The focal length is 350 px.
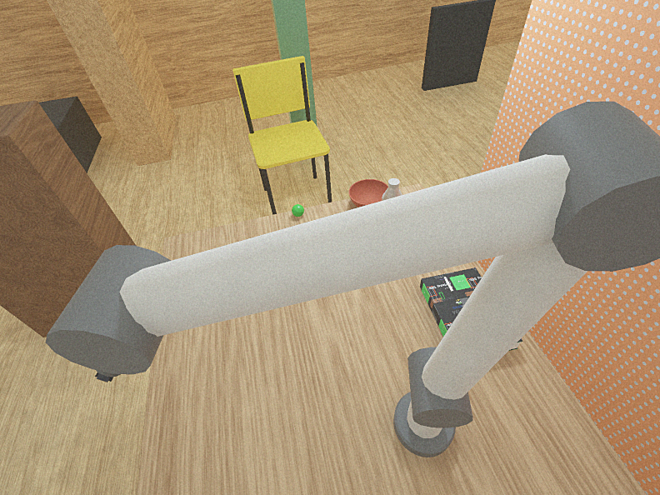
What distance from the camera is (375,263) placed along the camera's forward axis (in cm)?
26.8

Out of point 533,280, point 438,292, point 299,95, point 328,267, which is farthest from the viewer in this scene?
point 299,95

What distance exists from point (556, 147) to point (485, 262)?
1.22m

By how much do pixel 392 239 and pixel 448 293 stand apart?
66.4cm

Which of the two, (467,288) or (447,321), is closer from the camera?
(447,321)

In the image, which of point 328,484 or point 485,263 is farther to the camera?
point 485,263

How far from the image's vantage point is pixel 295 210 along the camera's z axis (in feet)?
3.68

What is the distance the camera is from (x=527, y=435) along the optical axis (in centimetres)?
67.6

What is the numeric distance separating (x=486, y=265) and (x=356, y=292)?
0.71 metres

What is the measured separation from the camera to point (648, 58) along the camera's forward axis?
66.9 centimetres

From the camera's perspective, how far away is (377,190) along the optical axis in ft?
3.88

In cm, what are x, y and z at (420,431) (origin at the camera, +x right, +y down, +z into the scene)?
(16.5, 33.3, 63.5)

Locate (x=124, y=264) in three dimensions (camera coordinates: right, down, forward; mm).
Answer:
(-195, 16, 332)

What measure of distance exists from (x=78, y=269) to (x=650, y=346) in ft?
6.66

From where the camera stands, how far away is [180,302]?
0.30 m

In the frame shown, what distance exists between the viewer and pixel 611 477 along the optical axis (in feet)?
2.04

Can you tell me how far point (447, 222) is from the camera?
25.4 centimetres
